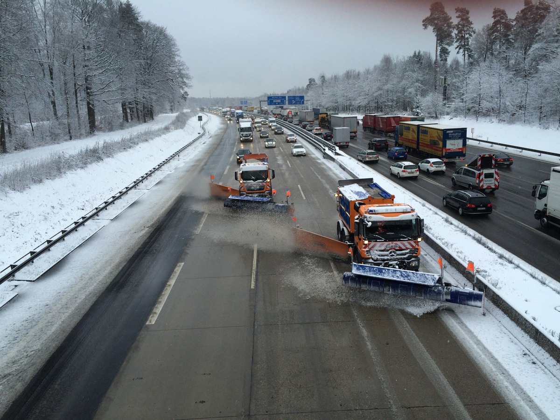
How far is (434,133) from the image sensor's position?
121ft

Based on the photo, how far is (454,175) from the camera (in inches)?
1078

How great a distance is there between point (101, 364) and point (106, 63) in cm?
4488

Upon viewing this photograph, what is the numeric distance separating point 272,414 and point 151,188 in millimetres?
22560

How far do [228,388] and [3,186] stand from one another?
1699 cm

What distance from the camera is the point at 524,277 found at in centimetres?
1183

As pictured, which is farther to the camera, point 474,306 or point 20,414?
point 474,306

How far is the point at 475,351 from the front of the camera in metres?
8.62

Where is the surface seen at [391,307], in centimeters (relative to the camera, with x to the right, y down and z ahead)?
(314, 276, 1067)

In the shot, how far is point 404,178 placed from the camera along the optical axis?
1209 inches

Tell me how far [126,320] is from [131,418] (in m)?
3.71

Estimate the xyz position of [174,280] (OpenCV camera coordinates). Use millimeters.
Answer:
(-3522, 2356, 12602)

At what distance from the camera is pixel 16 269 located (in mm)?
12383

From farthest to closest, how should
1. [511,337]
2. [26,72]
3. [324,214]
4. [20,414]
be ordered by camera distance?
1. [26,72]
2. [324,214]
3. [511,337]
4. [20,414]

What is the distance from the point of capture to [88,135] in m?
43.4

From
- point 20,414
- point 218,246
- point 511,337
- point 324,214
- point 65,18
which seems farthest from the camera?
point 65,18

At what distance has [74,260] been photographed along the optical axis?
1433cm

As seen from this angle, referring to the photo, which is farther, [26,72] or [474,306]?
[26,72]

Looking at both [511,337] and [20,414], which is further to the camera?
[511,337]

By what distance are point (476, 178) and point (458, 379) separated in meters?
20.2

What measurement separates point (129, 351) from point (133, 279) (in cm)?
420

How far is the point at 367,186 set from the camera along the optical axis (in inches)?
639

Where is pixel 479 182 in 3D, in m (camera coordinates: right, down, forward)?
(13.01, -1.78, 24.67)
